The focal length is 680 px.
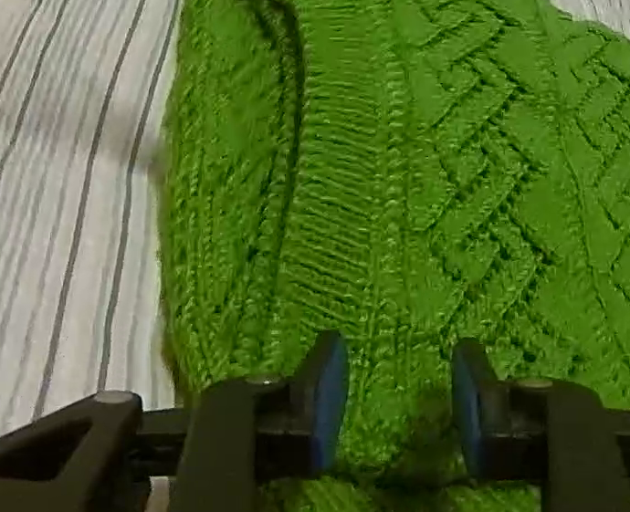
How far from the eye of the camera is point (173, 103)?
0.668 feet

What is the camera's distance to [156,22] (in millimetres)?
230

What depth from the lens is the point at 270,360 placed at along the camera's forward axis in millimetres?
155

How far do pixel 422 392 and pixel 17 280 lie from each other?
10.1 centimetres

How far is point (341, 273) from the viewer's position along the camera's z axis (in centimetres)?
17.2

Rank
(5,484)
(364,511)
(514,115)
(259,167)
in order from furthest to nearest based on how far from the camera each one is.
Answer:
(514,115) → (259,167) → (364,511) → (5,484)

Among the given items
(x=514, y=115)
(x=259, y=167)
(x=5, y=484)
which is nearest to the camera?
(x=5, y=484)

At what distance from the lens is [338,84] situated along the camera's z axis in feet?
0.683

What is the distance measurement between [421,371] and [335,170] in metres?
0.061

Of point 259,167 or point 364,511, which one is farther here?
point 259,167

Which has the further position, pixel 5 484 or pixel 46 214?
pixel 46 214

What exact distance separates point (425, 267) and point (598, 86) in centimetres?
14.6

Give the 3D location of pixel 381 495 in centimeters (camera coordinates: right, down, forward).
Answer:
(1.4, 5.6, 15.3)

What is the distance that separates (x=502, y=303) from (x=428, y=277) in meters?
0.023

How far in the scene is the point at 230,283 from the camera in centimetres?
16.7

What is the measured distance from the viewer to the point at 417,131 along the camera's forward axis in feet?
0.691

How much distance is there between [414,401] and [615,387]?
0.063 metres

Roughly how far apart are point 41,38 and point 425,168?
0.131 m

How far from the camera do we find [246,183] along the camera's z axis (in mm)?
185

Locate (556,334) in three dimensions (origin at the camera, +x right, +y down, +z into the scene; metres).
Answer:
(0.067, 0.023, 0.184)

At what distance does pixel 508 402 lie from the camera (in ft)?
0.346

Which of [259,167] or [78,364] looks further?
[259,167]

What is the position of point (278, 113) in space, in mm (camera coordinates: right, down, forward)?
(-11, -42, 202)
